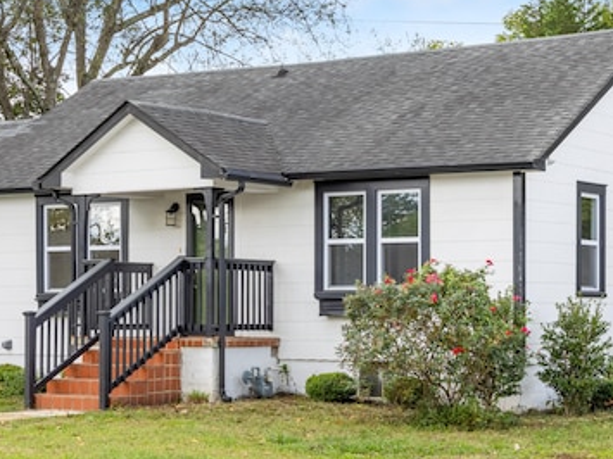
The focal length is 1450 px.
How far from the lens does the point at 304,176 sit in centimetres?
1978

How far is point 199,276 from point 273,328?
1.28 meters

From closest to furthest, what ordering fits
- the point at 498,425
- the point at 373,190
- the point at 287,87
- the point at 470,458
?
1. the point at 470,458
2. the point at 498,425
3. the point at 373,190
4. the point at 287,87

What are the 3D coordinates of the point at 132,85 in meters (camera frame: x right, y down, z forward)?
(-3.18, -2.63, 26.54)

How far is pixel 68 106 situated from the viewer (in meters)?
26.4

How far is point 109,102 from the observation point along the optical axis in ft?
85.0

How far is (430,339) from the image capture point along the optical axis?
16672mm

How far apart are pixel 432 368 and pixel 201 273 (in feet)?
15.0

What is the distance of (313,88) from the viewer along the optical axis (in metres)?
23.2

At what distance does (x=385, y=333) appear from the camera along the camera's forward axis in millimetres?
16771

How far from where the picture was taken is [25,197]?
75.5ft

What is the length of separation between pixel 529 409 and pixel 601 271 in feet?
8.89

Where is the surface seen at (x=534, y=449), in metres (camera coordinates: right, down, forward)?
(2.26, 2.18, 14.34)

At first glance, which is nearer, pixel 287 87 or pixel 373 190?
pixel 373 190

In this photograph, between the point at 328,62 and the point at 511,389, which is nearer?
the point at 511,389

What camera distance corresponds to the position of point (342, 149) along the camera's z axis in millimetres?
20046

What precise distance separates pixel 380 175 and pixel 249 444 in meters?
5.67

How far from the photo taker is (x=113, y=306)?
67.8 feet

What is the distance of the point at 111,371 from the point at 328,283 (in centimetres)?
328

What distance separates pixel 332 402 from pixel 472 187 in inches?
135

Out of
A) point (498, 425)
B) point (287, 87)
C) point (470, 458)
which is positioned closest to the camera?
point (470, 458)

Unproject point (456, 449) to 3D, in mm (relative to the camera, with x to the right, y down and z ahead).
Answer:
(1486, 2178, 14342)

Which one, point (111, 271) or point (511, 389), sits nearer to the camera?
point (511, 389)
